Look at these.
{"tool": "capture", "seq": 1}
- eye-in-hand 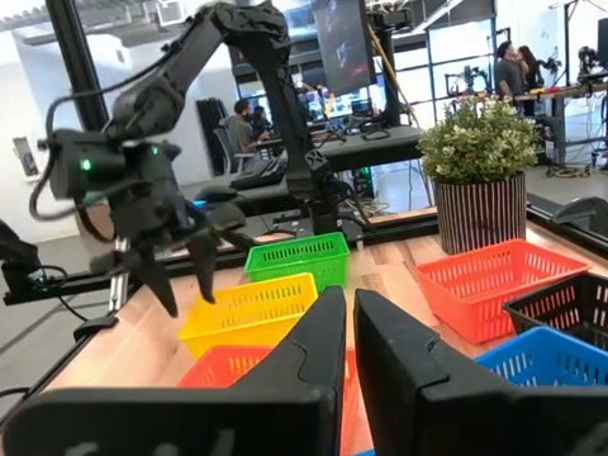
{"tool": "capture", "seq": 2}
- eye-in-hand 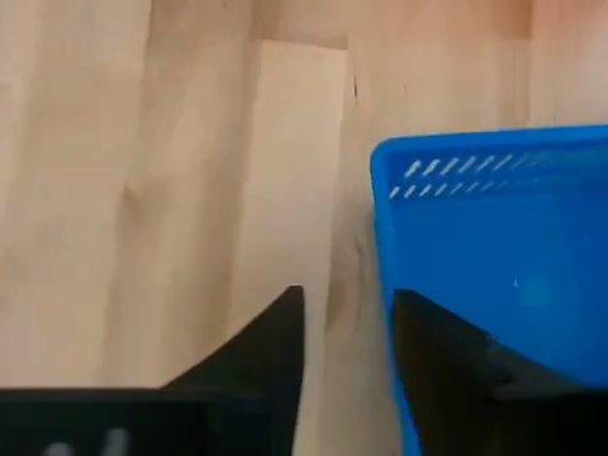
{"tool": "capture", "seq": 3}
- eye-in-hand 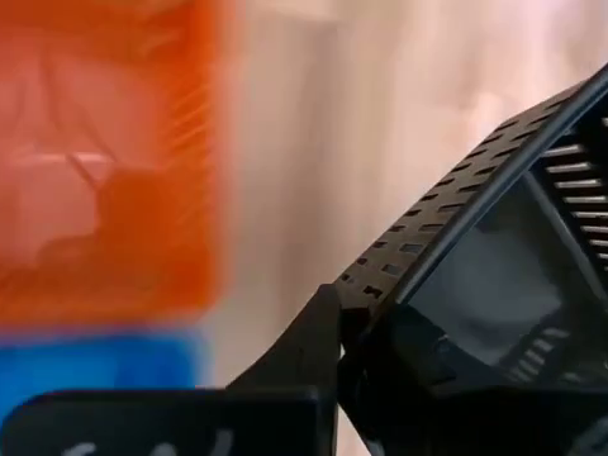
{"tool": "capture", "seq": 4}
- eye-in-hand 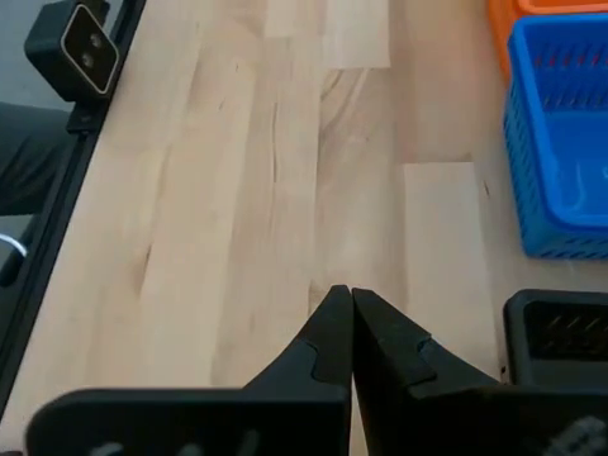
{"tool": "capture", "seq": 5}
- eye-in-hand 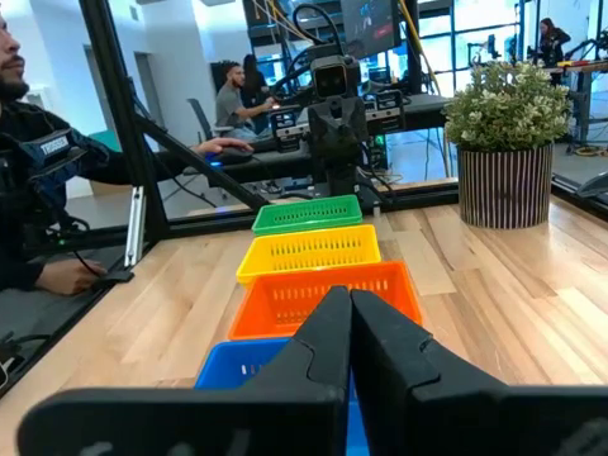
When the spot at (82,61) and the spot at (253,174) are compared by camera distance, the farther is the spot at (82,61).
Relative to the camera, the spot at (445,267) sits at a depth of 50.9 centimeters.
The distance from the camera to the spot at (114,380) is 40.0 centimeters.
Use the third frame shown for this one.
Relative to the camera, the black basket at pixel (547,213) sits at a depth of 15.3 centimeters.
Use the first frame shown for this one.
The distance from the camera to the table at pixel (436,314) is 46.4 centimeters.
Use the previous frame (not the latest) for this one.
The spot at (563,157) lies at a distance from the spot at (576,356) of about 11.0 centimeters.
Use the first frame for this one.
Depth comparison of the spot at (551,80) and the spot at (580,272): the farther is the spot at (551,80).
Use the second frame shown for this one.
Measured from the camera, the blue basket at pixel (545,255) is 18.4 centimeters away.
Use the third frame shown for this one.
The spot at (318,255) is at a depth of 22.6 centimeters.
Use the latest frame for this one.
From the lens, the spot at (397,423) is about 6.7 centimeters away.
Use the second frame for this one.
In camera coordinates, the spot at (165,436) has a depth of 3.6 centimeters.
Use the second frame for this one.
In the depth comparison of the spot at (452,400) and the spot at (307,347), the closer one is the spot at (452,400).
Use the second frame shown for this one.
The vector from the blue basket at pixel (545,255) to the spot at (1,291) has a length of 23.2 centimeters.
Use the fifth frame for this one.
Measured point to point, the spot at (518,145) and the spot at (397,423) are 56.4 centimeters apart.
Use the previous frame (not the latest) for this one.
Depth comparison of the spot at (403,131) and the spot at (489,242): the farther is the spot at (403,131).
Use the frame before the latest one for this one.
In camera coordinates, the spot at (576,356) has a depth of 18.1 centimeters.
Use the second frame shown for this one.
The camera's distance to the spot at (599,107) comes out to 19.9 centimeters.
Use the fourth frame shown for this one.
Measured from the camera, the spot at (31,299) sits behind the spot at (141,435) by 19.3 centimeters.
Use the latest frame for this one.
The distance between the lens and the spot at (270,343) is 31.5 centimeters.
